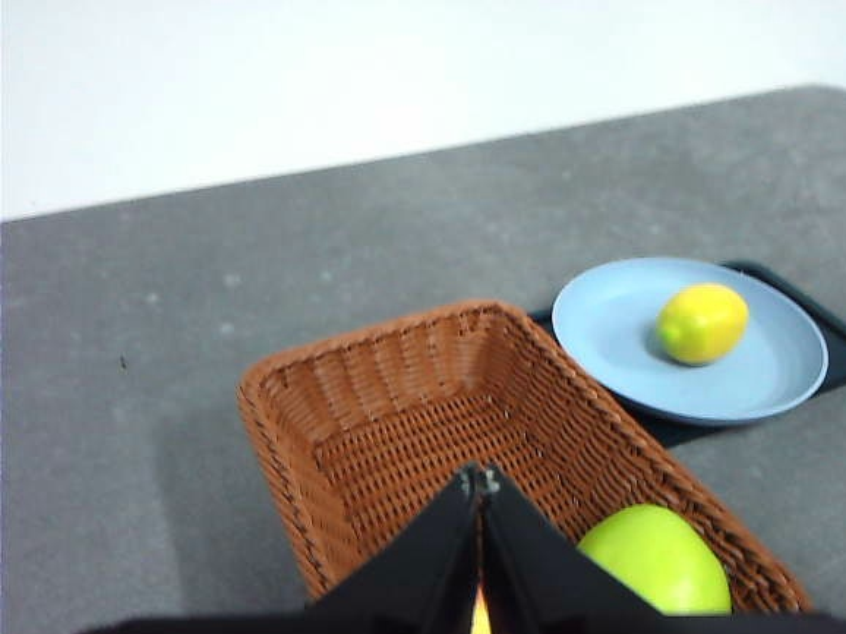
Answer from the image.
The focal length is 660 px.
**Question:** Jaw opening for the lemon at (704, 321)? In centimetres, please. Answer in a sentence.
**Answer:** The real-world width of the lemon at (704, 321) is close to 7 cm.

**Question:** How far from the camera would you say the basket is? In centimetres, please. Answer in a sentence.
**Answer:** The camera depth at the basket is 44 cm.

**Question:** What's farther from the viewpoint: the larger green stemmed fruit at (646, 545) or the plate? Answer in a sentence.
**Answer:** Between the larger green stemmed fruit at (646, 545) and the plate, the one lying at greater depth is the plate.

